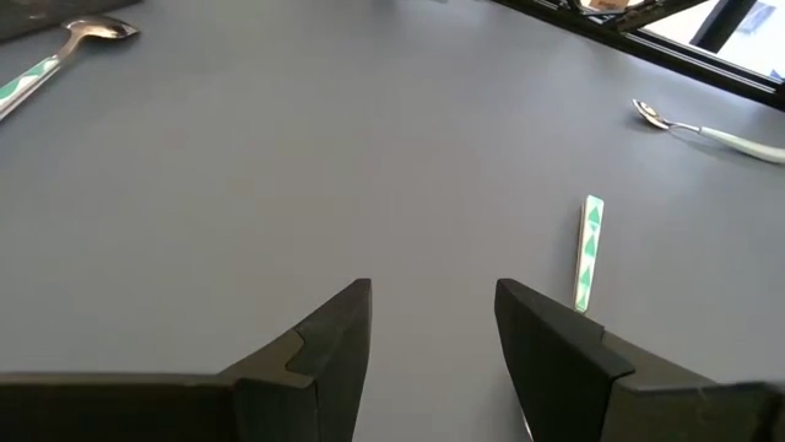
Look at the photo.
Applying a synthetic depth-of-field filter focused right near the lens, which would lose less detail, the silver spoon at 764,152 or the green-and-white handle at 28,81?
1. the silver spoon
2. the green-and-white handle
2.
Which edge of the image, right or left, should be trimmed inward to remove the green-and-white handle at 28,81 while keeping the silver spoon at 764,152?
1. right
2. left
2.
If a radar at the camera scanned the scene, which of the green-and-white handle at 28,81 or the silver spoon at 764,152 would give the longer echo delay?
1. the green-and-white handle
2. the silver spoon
2.
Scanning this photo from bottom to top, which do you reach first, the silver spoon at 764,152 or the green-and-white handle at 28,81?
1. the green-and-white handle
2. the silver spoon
2.
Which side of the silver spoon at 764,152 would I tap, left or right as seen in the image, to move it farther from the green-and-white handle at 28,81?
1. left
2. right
1.
